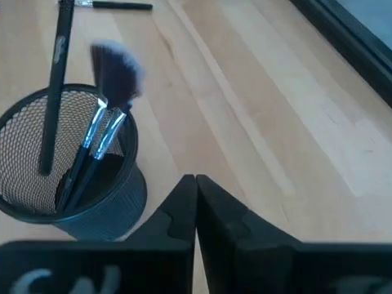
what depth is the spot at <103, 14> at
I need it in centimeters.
36.1 centimeters
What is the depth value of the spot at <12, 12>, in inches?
13.9 inches
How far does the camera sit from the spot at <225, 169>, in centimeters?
26.3 centimeters
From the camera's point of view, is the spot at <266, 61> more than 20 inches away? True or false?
false
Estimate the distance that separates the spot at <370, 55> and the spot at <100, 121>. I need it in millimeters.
326 millimeters
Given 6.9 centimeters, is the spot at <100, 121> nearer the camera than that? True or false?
false
